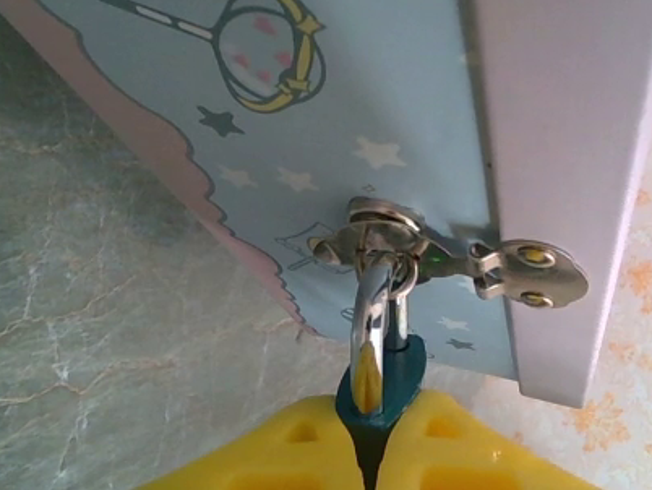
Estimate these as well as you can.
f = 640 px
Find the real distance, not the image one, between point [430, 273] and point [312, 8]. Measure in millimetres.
Roughly 50 millimetres.
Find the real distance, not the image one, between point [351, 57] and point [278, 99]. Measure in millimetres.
Roughly 14 millimetres.
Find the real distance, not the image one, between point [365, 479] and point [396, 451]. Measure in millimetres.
Roughly 6 millimetres.
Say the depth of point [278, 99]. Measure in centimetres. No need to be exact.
Roughly 7 centimetres.
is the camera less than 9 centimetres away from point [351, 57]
Yes.
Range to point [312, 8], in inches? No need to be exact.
Roughly 2 inches.
